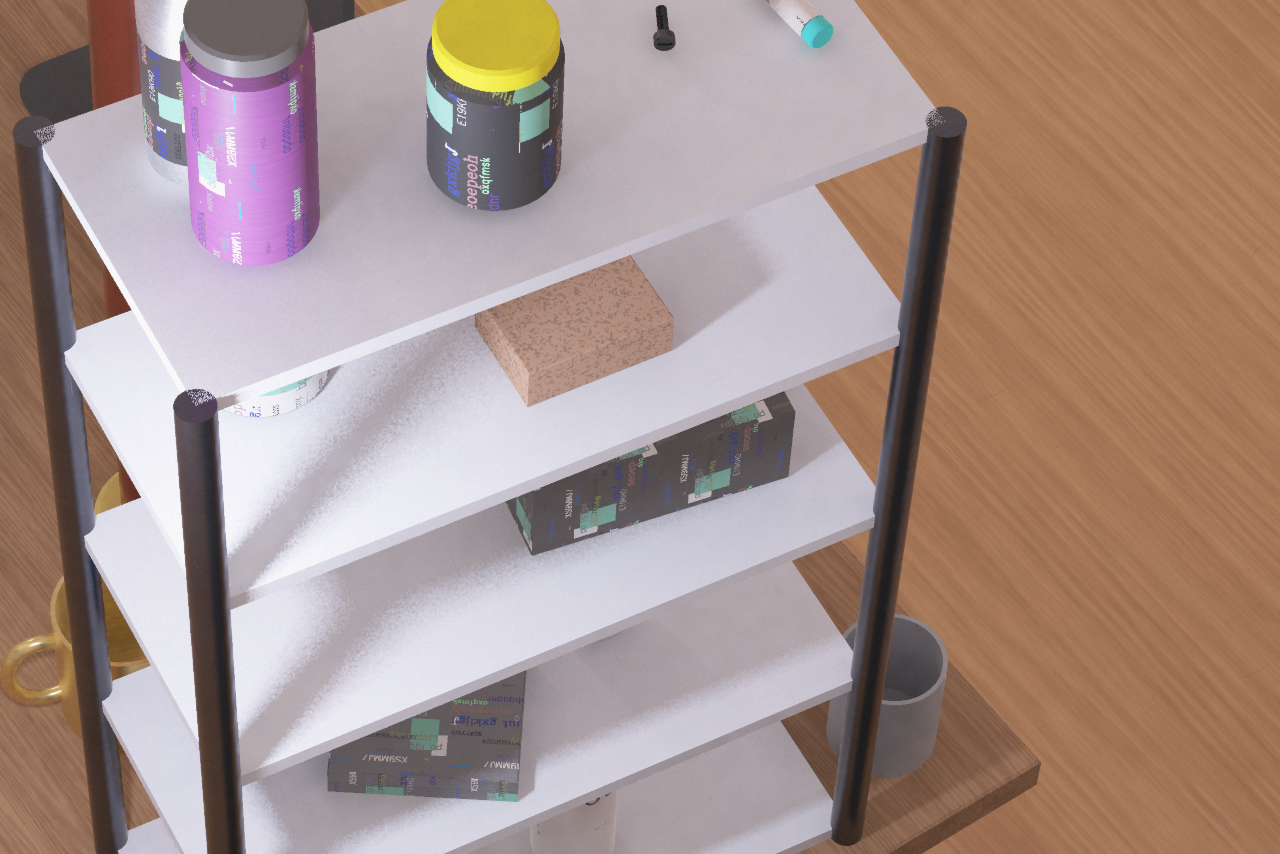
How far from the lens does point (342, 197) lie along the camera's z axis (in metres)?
2.13

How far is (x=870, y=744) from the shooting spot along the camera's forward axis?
102.56 inches

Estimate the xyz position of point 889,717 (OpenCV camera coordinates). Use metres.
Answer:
(0.157, 0.182, 2.670)

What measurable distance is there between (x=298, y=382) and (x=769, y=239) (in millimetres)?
284

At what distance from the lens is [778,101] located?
2177 mm

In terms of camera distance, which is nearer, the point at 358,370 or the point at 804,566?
the point at 358,370

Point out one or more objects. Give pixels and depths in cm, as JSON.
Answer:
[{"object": "jar", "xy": [250, 127], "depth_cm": 200.9}, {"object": "box", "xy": [577, 330], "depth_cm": 225.4}]

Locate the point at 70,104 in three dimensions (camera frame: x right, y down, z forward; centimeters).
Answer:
(-40.7, -23.1, 304.2)

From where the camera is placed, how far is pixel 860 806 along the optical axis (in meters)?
2.66

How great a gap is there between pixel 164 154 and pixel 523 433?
0.852 ft

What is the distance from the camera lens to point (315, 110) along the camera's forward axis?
2041mm

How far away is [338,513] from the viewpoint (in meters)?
2.21

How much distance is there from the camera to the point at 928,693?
266.6cm

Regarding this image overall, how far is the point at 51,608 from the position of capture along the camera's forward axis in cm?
266.1

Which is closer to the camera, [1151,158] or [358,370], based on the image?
[358,370]

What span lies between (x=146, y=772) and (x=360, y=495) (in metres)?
0.36

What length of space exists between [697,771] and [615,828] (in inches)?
3.32

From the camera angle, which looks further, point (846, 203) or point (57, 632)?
point (846, 203)
